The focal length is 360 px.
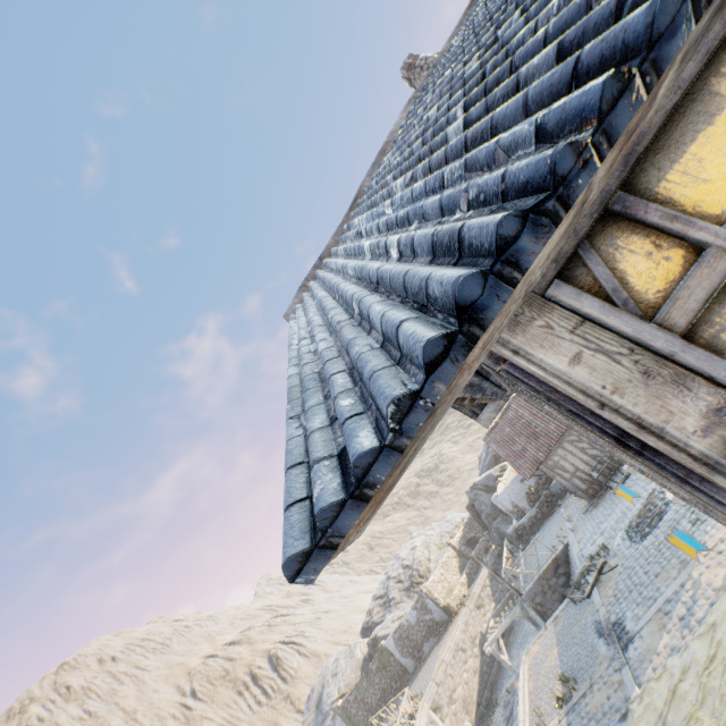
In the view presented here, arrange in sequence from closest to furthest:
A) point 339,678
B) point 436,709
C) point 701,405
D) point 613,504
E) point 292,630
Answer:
point 701,405, point 613,504, point 436,709, point 339,678, point 292,630

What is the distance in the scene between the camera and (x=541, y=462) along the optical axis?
19406 mm

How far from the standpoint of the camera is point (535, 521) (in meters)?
24.8

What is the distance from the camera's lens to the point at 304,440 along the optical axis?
1688mm

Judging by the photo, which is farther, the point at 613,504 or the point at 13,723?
the point at 13,723

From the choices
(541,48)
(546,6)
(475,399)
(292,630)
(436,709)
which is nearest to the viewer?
(541,48)

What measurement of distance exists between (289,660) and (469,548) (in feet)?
134

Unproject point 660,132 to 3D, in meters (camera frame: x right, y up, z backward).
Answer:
(1.12, 0.87, -1.36)

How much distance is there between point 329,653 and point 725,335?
70437 mm

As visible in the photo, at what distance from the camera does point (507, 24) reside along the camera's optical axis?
2174 mm

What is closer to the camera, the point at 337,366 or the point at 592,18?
the point at 592,18

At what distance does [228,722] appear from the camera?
2016 inches

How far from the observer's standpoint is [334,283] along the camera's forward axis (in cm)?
299

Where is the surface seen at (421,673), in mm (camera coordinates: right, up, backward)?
(4403, -23384, -27359)

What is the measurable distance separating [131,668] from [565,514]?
90391mm

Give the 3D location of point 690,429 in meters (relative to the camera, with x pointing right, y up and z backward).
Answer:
(1.12, -0.23, -1.25)

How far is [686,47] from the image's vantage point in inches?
39.9

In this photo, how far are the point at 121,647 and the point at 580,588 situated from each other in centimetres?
10253

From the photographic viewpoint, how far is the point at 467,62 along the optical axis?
2.87 m

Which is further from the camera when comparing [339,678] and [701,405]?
[339,678]

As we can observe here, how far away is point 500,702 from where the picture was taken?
2158 cm

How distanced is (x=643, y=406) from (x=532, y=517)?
2798 centimetres

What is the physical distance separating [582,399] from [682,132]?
41.2 inches
